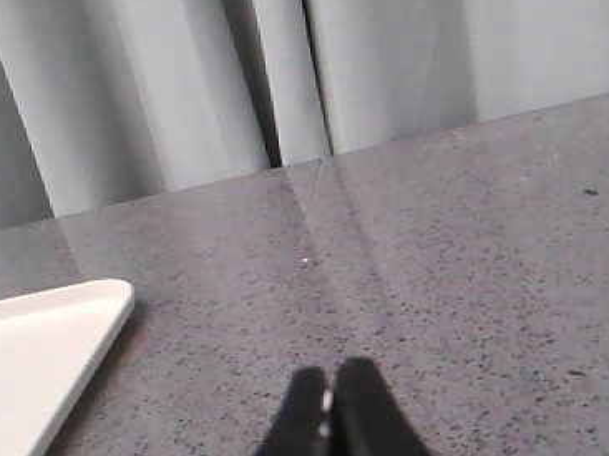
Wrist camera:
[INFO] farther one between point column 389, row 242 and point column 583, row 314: point column 389, row 242
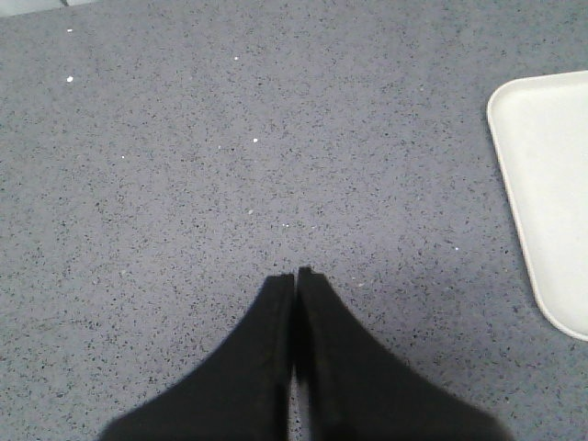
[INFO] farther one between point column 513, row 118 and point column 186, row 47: point column 186, row 47
